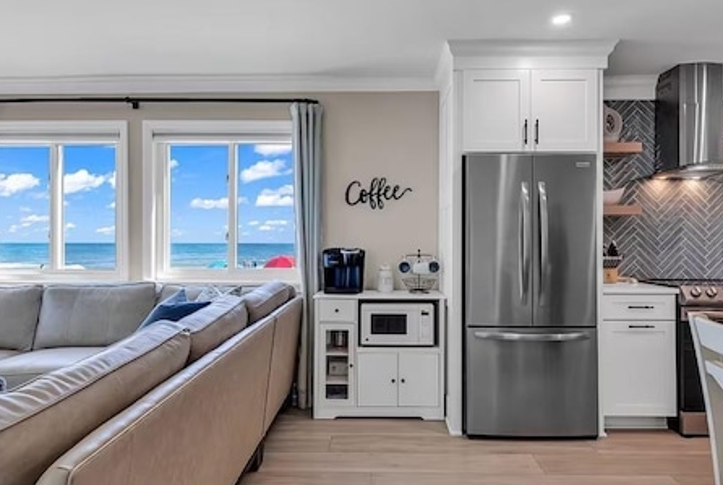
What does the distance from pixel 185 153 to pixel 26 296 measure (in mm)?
1526

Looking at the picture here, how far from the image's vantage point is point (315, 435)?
132 inches

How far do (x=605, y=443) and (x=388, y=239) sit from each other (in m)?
2.00

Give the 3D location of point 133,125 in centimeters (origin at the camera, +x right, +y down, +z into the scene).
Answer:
(-179, -92, 415)

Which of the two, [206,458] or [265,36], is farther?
[265,36]

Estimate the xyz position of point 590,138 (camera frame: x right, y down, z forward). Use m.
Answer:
(1.46, -0.66, 3.31)

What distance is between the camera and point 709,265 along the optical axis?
3944 mm

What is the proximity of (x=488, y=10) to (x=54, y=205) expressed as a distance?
3.60 meters

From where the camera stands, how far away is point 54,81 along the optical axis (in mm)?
4081

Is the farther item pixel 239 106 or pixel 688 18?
pixel 239 106

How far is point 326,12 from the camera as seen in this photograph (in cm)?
287

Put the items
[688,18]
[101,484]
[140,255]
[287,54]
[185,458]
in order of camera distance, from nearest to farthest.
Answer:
[101,484] → [185,458] → [688,18] → [287,54] → [140,255]

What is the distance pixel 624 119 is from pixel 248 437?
3490 mm

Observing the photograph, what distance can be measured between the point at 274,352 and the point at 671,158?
9.88 feet

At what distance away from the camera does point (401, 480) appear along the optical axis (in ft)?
8.87

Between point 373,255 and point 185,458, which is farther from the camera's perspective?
point 373,255

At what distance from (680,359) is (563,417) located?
87 centimetres

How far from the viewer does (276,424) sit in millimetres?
3578

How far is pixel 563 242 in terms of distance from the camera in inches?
128

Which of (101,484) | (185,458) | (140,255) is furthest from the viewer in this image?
(140,255)

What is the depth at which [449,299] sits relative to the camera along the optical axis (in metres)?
3.47

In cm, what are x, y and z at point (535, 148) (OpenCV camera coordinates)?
(111, -60, 333)

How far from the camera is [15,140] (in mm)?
4225
